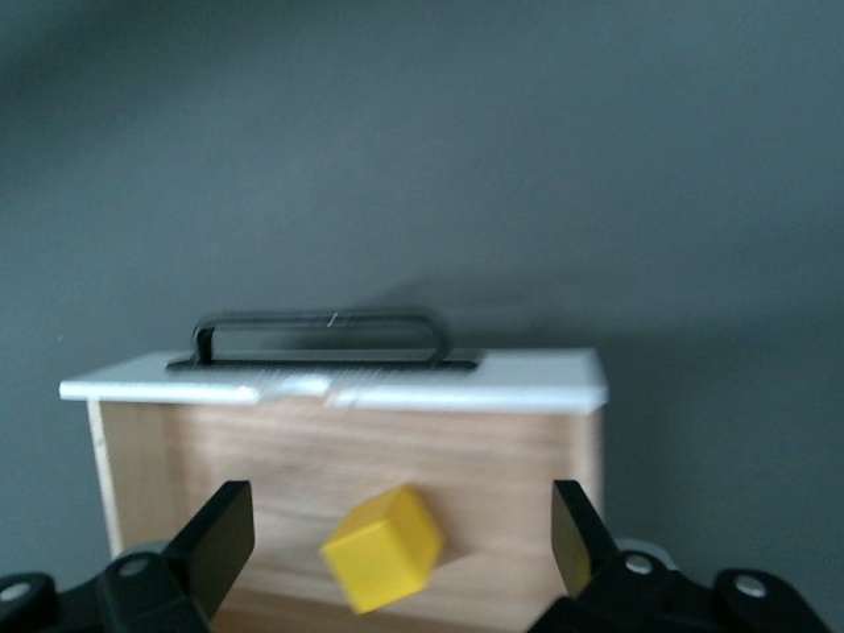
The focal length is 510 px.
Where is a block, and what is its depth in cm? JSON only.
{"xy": [383, 550], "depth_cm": 31.9}
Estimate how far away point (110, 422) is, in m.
0.35
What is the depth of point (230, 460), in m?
0.40
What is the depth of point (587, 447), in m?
0.32
